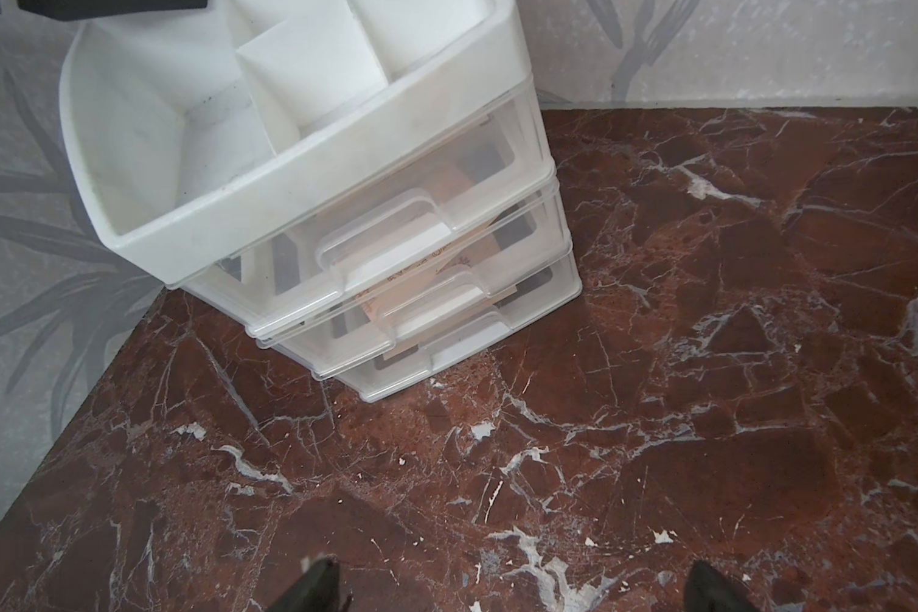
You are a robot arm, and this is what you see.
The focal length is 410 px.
With respect to the white organizer at <551, 286>, is the drawer at <275, 283> on the right or the left as seen in the photo?
Left
Determine whether a 8 centimeters forward translation of the gripper moves the fingertips beyond the point level with the drawer at <275, 283>. True or false?
False
